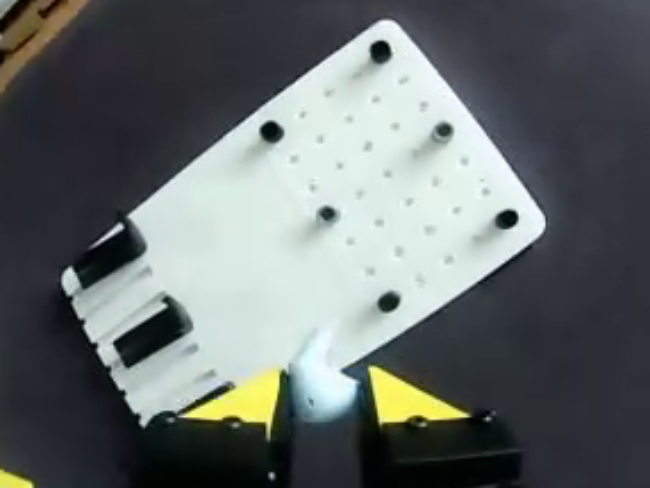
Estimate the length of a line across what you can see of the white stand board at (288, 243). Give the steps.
Real size ≈ 15.8 cm
Endpoints: (216, 144), (369, 353)
Size in pixels = √((369 - 216)² + (353 - 144)²) = 259 px
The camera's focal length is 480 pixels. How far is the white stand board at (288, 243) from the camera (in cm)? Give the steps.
Depth = focal length · real size / size in pixels = 480 · 15.8 / 259 = 29.3 cm
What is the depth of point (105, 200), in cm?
31.8
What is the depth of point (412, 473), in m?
0.072
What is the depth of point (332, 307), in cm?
27.6
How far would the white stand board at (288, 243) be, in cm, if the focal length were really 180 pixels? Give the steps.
Depth = focal length · real size / size in pixels = 180 · 15.8 / 259 = 11.0 cm
